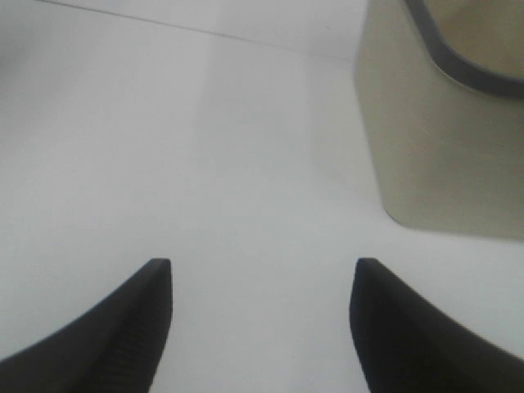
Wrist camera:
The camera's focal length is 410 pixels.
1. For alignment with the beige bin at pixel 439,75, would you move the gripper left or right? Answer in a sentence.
With respect to the fingers, the beige bin at pixel 439,75 is located on the right.
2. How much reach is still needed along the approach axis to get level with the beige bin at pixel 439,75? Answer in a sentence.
Along where the gripper points, the separation between its tips and the beige bin at pixel 439,75 is 25.7 cm.
